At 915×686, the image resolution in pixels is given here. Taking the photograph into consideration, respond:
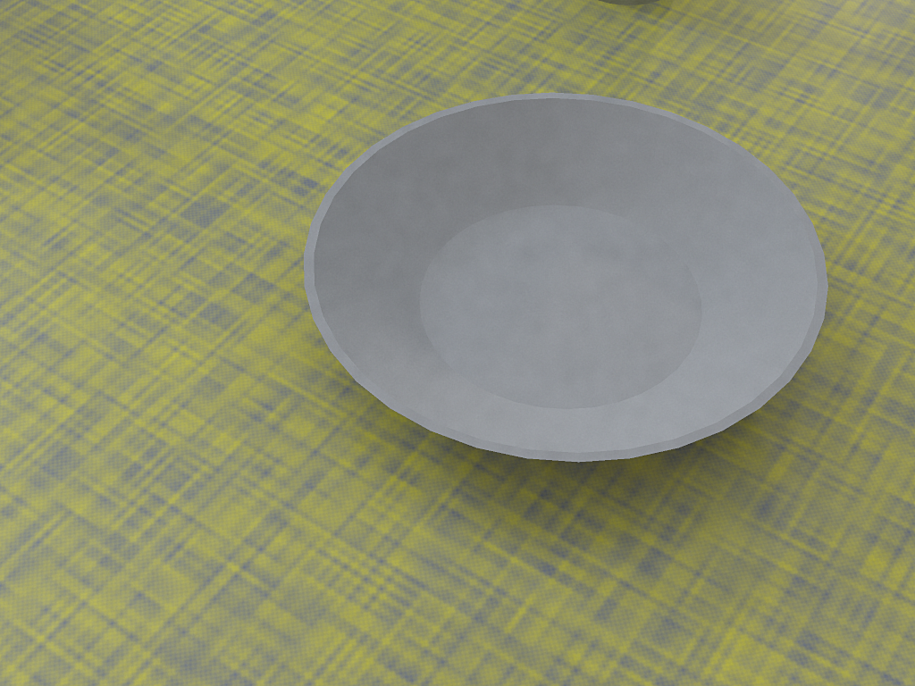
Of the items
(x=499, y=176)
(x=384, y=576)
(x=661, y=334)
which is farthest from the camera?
(x=499, y=176)

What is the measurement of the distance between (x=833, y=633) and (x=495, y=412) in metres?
0.108

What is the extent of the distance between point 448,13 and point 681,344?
0.189 metres

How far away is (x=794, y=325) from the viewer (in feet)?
1.293

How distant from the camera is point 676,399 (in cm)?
39.0

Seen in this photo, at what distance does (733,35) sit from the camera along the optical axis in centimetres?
52.3

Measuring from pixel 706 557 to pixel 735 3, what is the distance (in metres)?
0.258

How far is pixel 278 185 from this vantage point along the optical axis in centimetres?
46.6

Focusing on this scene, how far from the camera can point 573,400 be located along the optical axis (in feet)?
1.304

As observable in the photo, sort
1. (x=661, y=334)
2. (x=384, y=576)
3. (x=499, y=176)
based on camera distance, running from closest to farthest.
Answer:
(x=384, y=576) → (x=661, y=334) → (x=499, y=176)

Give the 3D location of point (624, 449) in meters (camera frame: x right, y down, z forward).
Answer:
(0.044, 0.028, 0.361)

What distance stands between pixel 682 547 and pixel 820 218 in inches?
5.59

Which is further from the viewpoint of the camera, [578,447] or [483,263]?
[483,263]

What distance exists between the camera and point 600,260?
0.436m

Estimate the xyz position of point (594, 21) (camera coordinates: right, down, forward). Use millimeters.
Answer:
(53, -123, 529)

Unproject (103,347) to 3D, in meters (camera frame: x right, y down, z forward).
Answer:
(-0.107, 0.001, 0.417)

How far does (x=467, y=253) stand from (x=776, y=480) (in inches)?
4.78

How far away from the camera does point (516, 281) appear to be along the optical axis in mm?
430

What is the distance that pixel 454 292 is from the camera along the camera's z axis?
1.400 feet

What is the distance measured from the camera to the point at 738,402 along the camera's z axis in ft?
1.227

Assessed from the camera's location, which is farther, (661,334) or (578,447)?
(661,334)

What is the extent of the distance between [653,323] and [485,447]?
0.084 meters
